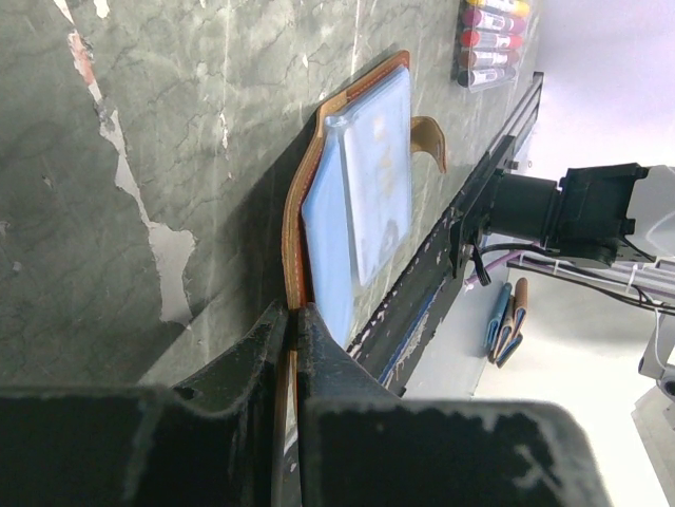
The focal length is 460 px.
(1) What's the camera's distance to pixel column 223, row 299, in centimetres? Format: JSON
Solution: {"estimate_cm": 15.7}
(2) Tell me the distance from the viewpoint to pixel column 656, row 158. I need it in centimetres. Format: JSON
Solution: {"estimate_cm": 64.7}
(3) How far off is pixel column 542, row 107 from whoever took this picture, in centimetres? Format: JSON
Solution: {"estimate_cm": 68.3}
(4) Pixel column 228, row 48: less than 20 centimetres from camera? Format: JSON
Solution: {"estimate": true}
(5) Which sits in front relative to the camera, pixel column 649, row 250 or pixel column 422, row 187? Format: JSON
Solution: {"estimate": "pixel column 422, row 187"}
